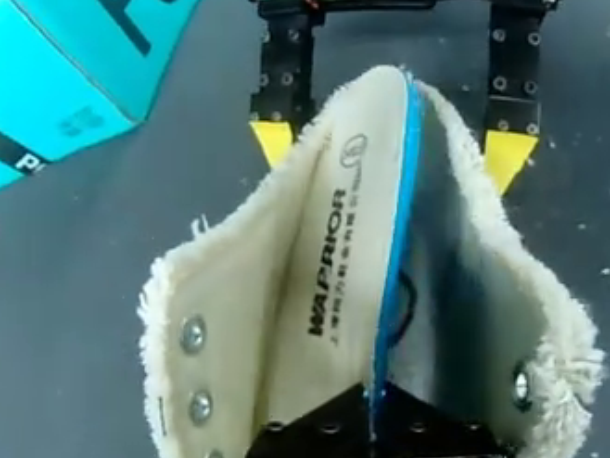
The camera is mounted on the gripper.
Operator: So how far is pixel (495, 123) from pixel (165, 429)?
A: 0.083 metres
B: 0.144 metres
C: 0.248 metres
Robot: B: 0.144 metres
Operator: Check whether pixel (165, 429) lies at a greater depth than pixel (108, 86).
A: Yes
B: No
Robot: B: No
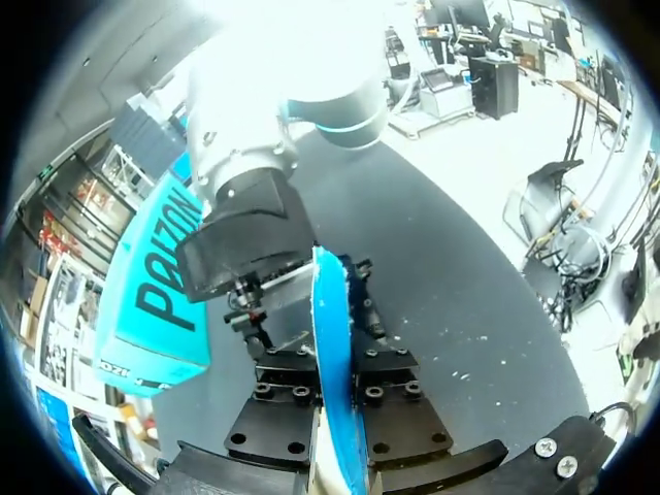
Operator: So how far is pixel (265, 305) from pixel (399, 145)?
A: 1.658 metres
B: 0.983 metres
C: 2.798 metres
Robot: A: 1.658 metres
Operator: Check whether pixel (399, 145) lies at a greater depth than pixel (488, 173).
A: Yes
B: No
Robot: A: Yes
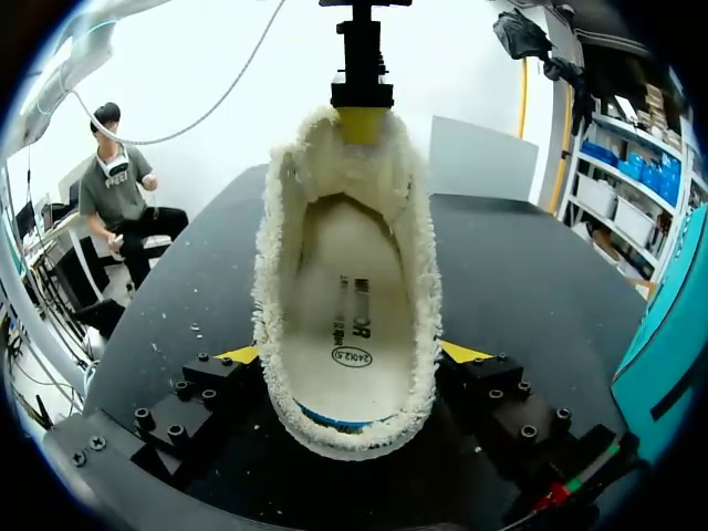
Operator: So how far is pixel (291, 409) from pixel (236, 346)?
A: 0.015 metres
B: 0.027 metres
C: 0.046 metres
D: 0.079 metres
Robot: D: 0.079 metres
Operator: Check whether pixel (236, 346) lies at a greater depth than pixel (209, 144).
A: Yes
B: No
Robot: B: No
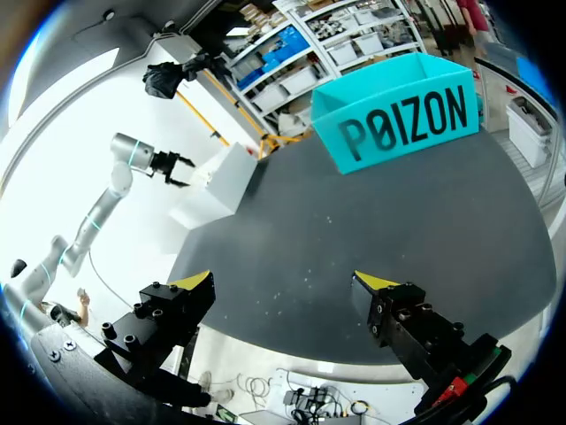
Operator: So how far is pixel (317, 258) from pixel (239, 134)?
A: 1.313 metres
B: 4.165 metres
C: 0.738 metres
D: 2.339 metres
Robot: D: 2.339 metres
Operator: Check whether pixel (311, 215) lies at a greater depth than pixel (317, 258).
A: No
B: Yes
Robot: B: Yes
